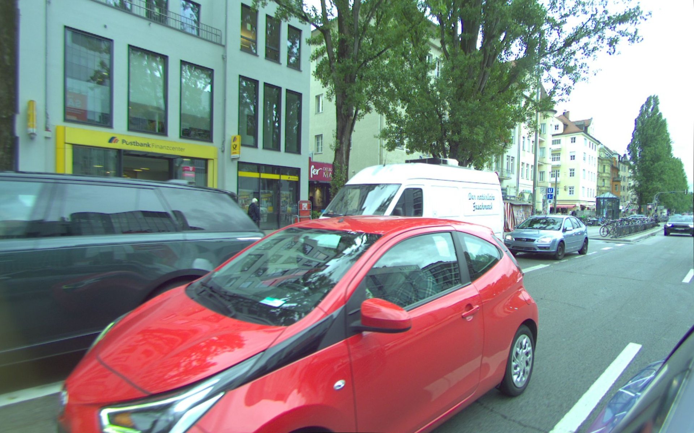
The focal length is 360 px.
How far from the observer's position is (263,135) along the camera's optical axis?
19.5 m

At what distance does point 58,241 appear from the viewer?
2.94 m

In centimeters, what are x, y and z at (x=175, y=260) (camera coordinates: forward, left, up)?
(351, 163, -45)

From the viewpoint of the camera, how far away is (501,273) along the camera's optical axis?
9.06m

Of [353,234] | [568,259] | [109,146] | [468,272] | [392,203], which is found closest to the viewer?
[353,234]

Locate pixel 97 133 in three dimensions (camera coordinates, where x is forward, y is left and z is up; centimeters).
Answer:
(1434, 979, 303)

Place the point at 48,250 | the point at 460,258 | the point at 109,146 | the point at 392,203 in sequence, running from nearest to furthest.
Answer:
1. the point at 48,250
2. the point at 392,203
3. the point at 460,258
4. the point at 109,146

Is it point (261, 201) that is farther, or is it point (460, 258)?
point (261, 201)

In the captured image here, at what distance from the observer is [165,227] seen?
3.47m

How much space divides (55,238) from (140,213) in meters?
0.66

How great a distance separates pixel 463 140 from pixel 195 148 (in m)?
12.3

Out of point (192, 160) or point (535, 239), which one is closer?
point (535, 239)

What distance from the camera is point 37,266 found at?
286 cm

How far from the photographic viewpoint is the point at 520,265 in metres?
10.3

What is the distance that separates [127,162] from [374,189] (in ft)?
46.4

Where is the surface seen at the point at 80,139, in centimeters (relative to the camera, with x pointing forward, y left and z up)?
(1396, 1017, 275)

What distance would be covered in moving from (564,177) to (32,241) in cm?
8992

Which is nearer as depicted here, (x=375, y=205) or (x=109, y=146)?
(x=375, y=205)

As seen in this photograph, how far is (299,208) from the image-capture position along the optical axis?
44.0ft

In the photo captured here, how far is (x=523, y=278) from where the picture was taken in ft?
27.1

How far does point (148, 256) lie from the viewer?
3.37 meters

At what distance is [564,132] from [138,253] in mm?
90491

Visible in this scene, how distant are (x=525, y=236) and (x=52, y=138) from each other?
1747 cm
